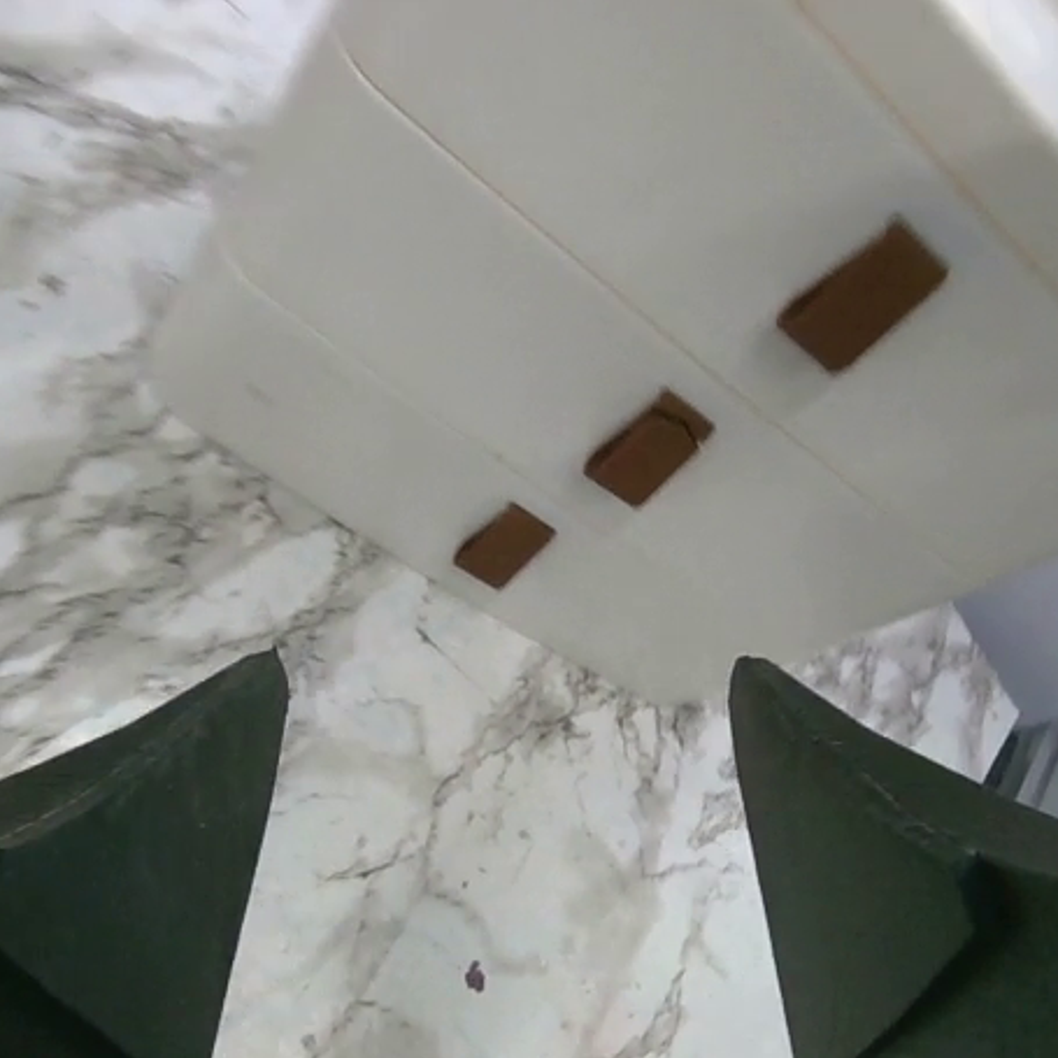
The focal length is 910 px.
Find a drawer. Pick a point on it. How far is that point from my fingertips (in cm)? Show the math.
Where the fingertips would meet: at (505, 678), depth ≈ 14.9 cm
Drawer: at (708, 154), depth ≈ 21.7 cm
Ahead = object depth − fingertip depth = 21.7 − 14.9 = 6.8 cm
Right of the fingertips ≈ 4.5 cm
Down from the fingertips ≈ -11.6 cm
Total distance = √(ahead² + right² + down²) = √(6.8² + 4.5² + (-11.6)²) = 14.2 cm
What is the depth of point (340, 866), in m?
0.293
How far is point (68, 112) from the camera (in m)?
0.341
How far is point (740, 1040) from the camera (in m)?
0.365
